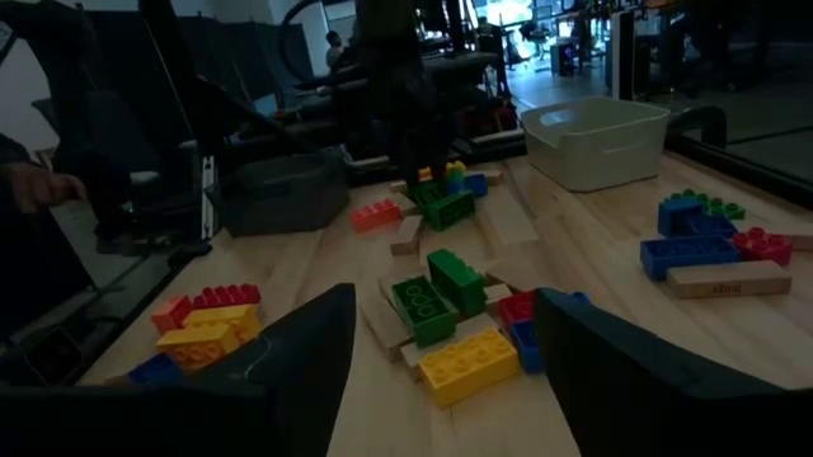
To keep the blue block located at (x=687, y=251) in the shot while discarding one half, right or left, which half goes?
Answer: left
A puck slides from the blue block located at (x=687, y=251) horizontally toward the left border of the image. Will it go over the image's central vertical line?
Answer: yes
